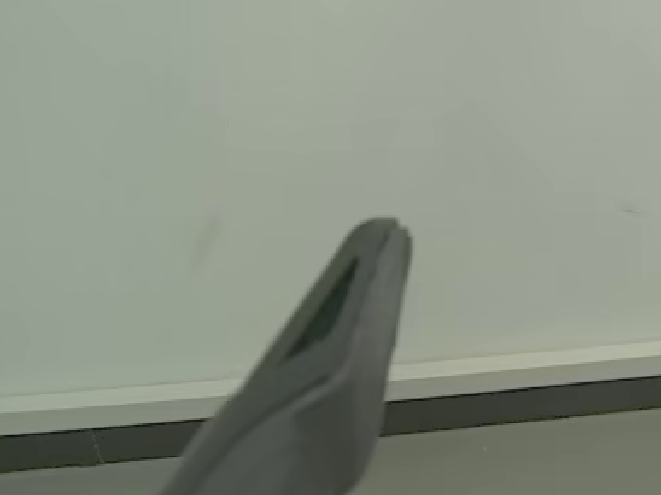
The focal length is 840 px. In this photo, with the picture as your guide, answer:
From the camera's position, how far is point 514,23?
46.3cm

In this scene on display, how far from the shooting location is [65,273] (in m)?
0.59

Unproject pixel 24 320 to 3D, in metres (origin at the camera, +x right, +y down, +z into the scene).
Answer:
(-0.191, 0.045, 0.611)

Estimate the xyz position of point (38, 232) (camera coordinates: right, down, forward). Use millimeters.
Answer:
(-171, -10, 568)

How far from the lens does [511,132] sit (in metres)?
0.51

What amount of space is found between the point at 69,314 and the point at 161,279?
0.219 ft

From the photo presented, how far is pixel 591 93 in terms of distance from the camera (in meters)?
0.49

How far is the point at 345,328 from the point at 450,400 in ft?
1.87

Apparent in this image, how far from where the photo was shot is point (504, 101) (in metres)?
0.49

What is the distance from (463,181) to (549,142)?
0.197 feet

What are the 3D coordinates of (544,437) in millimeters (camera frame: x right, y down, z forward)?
(163, 149, 639)

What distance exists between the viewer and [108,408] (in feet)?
2.11

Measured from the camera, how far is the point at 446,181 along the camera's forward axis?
531 mm

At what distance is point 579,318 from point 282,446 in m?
0.55

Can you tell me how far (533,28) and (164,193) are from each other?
0.24 m

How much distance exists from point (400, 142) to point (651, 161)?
0.16m

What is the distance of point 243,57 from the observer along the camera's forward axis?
1.601 ft

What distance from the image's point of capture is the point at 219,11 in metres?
0.47

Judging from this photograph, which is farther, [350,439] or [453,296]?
[453,296]
